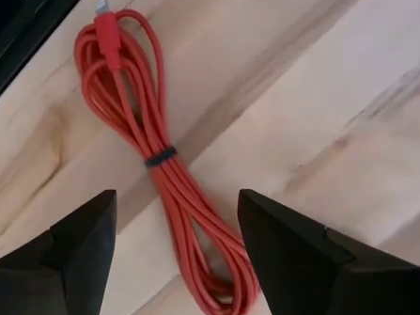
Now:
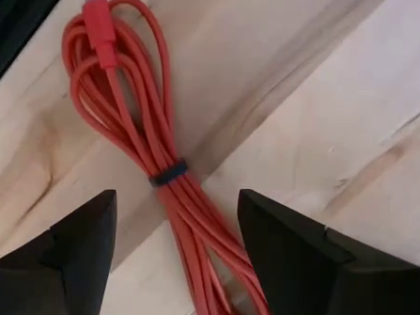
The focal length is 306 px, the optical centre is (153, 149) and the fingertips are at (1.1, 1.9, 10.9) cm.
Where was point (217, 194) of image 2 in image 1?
[200, 175]
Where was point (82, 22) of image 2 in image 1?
[93, 30]
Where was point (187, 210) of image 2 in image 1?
[176, 187]
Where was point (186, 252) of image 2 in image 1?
[174, 222]
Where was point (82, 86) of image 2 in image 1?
[91, 85]
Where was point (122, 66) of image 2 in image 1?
[125, 68]
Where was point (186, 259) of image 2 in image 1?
[174, 229]
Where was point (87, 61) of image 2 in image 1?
[96, 64]
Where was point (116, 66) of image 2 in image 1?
[120, 69]
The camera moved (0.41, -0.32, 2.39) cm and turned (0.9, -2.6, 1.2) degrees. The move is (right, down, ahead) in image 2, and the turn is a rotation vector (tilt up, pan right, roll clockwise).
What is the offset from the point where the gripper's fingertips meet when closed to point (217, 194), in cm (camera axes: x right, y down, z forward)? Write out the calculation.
Same point in image 1: (200, 175)
Lens distortion: small
Without the rotation = (200, 175) rotated by (-0.9, 2.6, -1.2) degrees = (215, 179)
Parallax in y = 179 - 194 = -15 px
Pixels from centre = 179 - 149 = 30 px
Depth = (focal length × move down - pixels from centre × move ahead) / parallax = (306 × (-0.32) - 30 × 2.39) / (-15) = (-97.92 - 71.7) / (-15) = -169.62 / (-15) = 11.3 cm
Right of the camera = (x - centre x) × depth / focal length = (217 - 153) × 11.3 / 306 = 2.4 cm
Down from the camera = (y - centre y) × depth / focal length = (194 - 149) × 11.3 / 306 = 1.7 cm
Offset = (right, down, depth) - fingertips = (2.4, 1.7, 11.3) - (1.1, 1.9, 10.9) = (1.3, -0.2, 0.4) cm
Would closing now pinch that exact spot? yes
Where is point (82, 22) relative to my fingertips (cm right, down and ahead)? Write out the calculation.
Same point in image 1: (93, 30)
Lens distortion: small
Without the rotation = (93, 30) rotated by (-0.9, 2.6, -1.2) degrees = (105, 38)
Parallax in x = 105 - 82 = 23 px
Pixels from centre = 105 - 153 = -48 px
Depth = (focal length × move right - pixels from centre × move ahead) / parallax = (306 × 0.41 - (-48) × 2.39) / 23 = (125.46 - (-114.72)) / 23 = 240.18 / 23 = 10.4 cm
Right of the camera = (x - centre x) × depth / focal length = (82 - 153) × 10.4 / 306 = -2.4 cm
Down from the camera = (y - centre y) × depth / focal length = (22 - 149) × 10.4 / 306 = -4.3 cm
Offset = (right, down, depth) - fingertips = (-2.4, -4.3, 10.4) - (1.1, 1.9, 10.9) = (-3.5, -6.2, -0.5) cm
Would closing now pinch that exact spot? no
